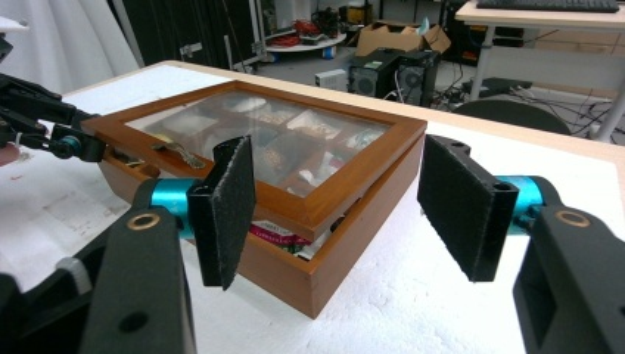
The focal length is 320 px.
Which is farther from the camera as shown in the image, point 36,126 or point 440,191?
point 36,126

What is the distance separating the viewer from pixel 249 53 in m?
2.62

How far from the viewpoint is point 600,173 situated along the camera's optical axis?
12.75 inches

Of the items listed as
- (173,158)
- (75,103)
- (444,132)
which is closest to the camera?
(173,158)

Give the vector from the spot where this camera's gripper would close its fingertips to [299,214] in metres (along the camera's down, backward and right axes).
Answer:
(0.016, -0.076, -0.016)

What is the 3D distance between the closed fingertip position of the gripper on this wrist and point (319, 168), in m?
0.15

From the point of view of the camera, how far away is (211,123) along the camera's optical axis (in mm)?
338

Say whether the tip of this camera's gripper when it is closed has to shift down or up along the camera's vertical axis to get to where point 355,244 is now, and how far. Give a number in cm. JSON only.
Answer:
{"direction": "down", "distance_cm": 4.3}

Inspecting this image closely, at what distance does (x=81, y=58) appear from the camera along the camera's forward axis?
5.524ft

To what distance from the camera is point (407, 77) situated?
1.65m

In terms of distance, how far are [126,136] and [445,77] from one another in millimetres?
2358

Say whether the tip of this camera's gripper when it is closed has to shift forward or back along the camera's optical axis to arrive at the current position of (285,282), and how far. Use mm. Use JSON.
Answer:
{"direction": "forward", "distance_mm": 96}

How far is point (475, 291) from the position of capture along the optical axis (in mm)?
224

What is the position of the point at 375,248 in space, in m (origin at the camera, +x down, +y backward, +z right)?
(0.059, -0.261, 0.051)

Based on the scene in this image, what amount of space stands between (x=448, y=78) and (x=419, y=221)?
2.25 meters

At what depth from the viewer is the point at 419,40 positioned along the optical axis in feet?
7.21

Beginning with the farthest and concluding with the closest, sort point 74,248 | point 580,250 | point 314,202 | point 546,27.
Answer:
point 546,27
point 74,248
point 314,202
point 580,250

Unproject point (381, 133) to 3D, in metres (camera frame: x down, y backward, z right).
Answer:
(-0.040, -0.302, 0.065)

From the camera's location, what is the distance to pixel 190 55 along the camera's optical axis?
80.54 inches

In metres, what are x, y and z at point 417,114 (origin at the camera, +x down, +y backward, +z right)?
(-0.095, -0.490, 0.162)

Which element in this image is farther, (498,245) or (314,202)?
(314,202)

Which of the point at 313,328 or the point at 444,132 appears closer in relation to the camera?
the point at 313,328

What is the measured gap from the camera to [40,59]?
154.3 cm

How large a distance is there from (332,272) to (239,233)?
0.419 feet

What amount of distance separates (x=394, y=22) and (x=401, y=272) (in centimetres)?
280.1

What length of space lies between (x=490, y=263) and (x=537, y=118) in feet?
3.27

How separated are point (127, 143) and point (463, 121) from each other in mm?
427
